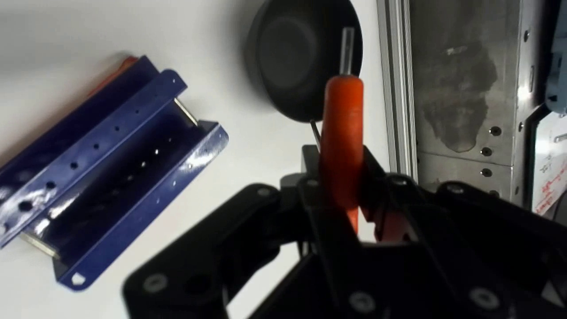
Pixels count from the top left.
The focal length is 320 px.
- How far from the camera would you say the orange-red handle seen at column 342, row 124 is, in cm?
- 14.3 cm
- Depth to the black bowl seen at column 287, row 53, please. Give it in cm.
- 43.3 cm
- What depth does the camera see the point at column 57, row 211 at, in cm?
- 28.0 cm
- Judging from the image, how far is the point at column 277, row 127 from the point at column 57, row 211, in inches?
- 11.0 in
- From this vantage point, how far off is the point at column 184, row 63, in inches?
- 14.7 in
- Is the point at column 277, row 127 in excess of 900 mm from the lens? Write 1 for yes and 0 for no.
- 0
